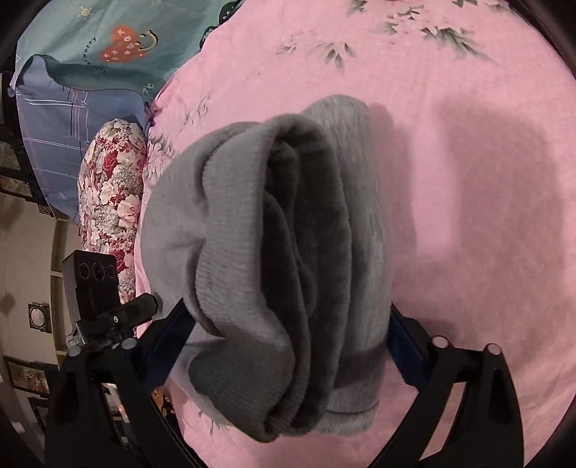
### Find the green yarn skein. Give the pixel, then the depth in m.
This photo doesn't show any green yarn skein.

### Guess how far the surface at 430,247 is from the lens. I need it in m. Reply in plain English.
Looking through the camera, the surface at 430,247 is about 0.094 metres away.

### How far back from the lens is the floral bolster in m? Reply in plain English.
The floral bolster sits 0.447 metres from the camera.

